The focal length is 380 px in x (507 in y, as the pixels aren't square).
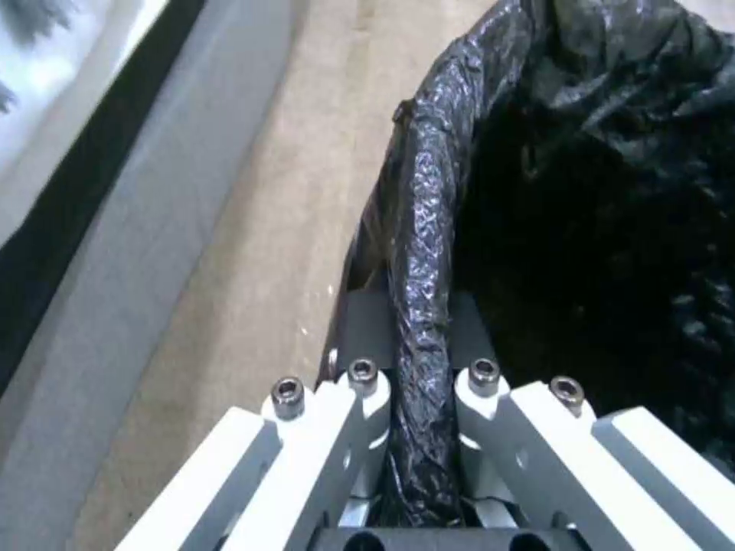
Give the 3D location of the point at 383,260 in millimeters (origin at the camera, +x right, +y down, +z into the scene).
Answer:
(4, -5, 127)

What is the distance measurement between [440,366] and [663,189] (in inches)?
6.40

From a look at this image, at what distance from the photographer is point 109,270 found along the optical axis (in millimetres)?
372

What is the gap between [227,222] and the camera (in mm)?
576

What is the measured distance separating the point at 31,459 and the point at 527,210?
16.62 inches

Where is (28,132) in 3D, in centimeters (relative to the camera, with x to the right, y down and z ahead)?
(-18.1, -5.8, 19.6)

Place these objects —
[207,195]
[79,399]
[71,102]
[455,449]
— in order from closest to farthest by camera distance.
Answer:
1. [455,449]
2. [71,102]
3. [79,399]
4. [207,195]

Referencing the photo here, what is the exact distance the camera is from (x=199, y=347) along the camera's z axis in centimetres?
48.5

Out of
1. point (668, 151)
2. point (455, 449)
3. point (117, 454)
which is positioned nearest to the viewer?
point (455, 449)

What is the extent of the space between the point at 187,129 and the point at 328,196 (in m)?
0.216

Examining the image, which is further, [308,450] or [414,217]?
[414,217]

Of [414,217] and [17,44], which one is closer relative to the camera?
[414,217]

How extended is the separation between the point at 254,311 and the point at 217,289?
0.063 meters

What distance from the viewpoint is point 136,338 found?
1.424ft

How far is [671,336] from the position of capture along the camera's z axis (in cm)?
21.0

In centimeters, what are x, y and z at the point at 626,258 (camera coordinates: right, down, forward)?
(14.0, -0.9, 20.4)

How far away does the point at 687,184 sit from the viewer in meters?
0.180

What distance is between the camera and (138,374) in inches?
17.76

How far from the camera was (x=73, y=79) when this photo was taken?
0.731ft

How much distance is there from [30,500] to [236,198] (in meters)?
0.372

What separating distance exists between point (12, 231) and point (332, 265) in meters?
0.355

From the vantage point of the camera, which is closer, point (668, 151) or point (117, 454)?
point (668, 151)

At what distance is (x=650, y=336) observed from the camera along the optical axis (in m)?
0.216
